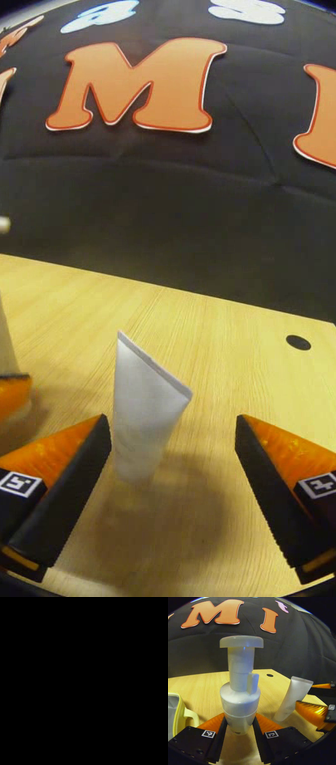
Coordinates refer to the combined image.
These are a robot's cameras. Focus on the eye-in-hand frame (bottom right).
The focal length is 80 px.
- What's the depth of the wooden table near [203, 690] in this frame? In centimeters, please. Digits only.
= 31
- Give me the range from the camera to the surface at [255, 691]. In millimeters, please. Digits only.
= 82
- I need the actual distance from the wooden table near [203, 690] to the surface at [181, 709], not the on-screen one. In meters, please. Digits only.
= 0.19
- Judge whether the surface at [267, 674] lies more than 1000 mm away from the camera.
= no
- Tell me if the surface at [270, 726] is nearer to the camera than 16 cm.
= yes
